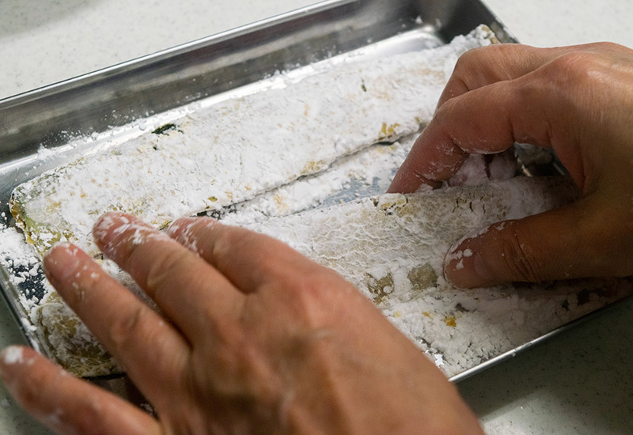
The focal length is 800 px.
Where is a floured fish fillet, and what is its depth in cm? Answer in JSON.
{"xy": [240, 145], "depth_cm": 28.9}
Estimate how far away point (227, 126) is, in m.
0.29
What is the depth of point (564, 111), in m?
0.23
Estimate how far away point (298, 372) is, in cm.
19.1
